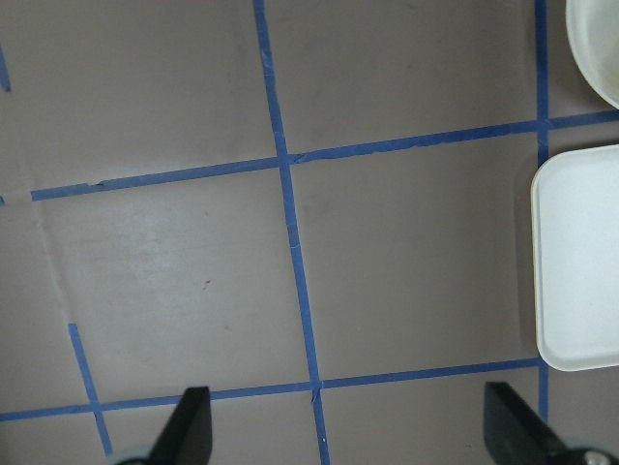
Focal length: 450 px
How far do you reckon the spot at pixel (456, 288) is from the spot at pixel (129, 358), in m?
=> 0.352 m
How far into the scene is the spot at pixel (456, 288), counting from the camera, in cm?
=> 45.0 cm
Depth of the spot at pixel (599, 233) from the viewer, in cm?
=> 42.8 cm
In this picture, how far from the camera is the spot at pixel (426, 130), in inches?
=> 16.2 in
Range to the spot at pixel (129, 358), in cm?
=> 48.4 cm
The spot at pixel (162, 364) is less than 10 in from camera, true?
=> no
